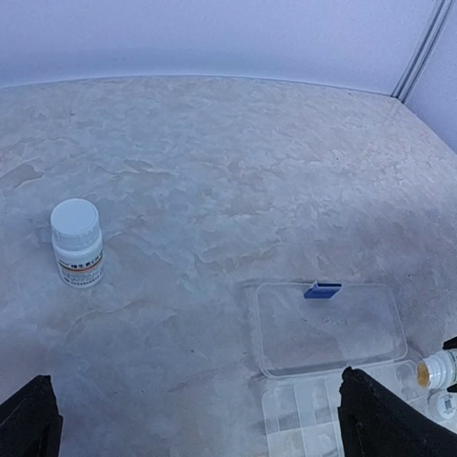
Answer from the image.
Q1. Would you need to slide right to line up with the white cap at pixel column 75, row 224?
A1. no

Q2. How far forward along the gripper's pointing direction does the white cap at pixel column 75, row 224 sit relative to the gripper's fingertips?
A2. ~0.107 m

